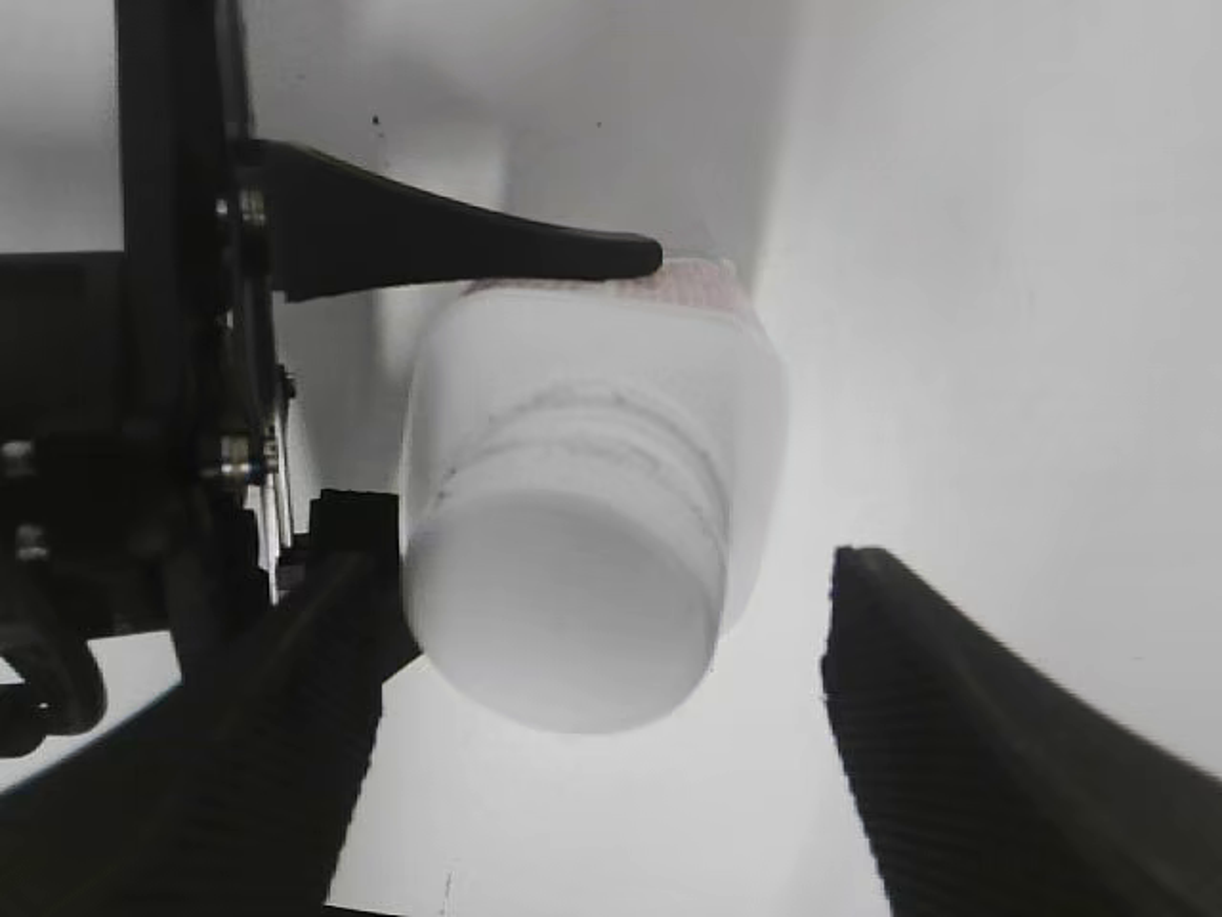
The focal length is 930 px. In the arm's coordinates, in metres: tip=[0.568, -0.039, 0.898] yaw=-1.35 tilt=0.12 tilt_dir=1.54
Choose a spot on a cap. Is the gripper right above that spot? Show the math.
Cap: at (564, 612)
Going straight down, the gripper lands at: (606, 620)
Gap right in the image ≈ -0.005 m
Gap up in the image ≈ 0.005 m
Image right, in the arm's axes = (cos(yaw), sin(yaw)) = (cos(-1.35), sin(-1.35)) = (0.219, -0.976)
Image up, in the arm's axes = (-sin(yaw), cos(yaw)) = (0.976, 0.219)
Move = gap right × image right + gap up × image up = -0.005 × (0.219, -0.976) + 0.005 × (0.976, 0.219) = (0.004, 0.006) m
Target = tip + move = (0.568, -0.039) + (0.004, 0.006) = (0.572, -0.033) m
Distance to move = √(0.004² + 0.006²) = 0.007 m
Lined up (within 0.02 m)? 0.007 < 0.02, so yes
